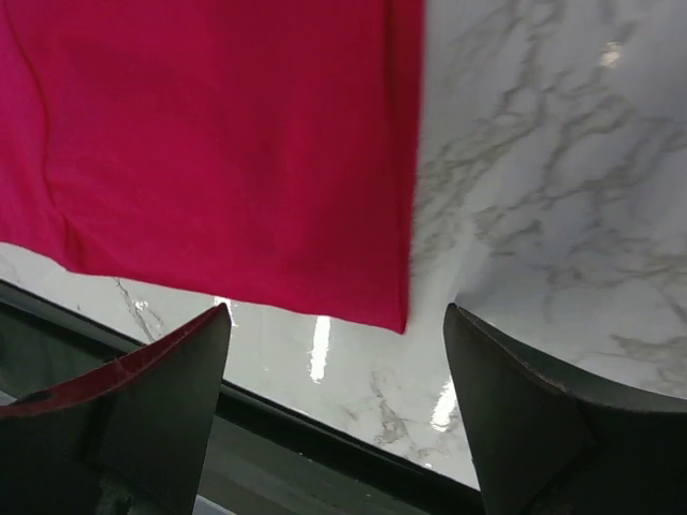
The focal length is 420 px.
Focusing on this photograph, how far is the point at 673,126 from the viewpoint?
0.329 ft

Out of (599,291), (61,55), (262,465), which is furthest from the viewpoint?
(262,465)

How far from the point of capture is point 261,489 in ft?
0.92

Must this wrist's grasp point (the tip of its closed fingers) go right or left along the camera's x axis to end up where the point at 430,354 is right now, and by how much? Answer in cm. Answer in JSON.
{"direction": "right", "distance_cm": 3.8}

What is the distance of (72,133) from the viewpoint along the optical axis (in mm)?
174

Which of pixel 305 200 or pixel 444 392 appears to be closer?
pixel 305 200

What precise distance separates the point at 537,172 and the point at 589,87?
0.02 m

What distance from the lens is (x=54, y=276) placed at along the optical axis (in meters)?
0.24

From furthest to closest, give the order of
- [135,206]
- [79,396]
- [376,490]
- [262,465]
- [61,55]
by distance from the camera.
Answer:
[262,465] > [376,490] > [135,206] > [61,55] > [79,396]

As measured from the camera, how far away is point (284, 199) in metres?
0.15

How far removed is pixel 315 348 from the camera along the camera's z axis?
19.1 centimetres

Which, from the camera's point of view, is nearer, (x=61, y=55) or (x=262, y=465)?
(x=61, y=55)

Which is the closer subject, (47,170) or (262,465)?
(47,170)

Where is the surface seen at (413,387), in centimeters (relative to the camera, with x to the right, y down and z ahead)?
(3.1, 5.6, 18.1)

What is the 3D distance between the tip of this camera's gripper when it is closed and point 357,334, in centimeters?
3.1

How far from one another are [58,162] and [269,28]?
0.13m

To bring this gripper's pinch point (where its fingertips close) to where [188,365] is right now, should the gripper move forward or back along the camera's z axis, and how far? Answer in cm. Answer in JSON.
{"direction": "back", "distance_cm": 4.1}

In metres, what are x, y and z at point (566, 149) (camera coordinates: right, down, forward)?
(0.060, -0.029, 0.111)

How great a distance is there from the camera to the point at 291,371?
20.7 centimetres

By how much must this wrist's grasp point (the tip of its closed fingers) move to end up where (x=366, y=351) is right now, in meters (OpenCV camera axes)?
(0.013, 0.019, 0.031)

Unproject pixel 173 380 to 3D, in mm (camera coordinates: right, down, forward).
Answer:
(-40, 29, 99)

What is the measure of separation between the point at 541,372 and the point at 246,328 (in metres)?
0.15

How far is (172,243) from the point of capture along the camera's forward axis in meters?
0.19

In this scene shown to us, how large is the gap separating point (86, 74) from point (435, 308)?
0.514 feet

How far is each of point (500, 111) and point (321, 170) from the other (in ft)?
0.19

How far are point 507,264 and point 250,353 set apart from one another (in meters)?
0.13

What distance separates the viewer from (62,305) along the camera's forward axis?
25.9 centimetres
